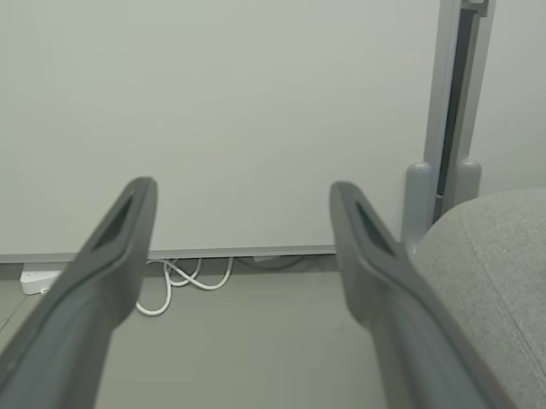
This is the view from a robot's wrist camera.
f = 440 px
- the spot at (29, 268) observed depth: 33.9 in
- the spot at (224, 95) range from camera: 26.2 in
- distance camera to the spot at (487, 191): 29.9 in
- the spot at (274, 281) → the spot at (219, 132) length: 12.5 in
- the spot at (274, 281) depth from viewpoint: 33.6 in
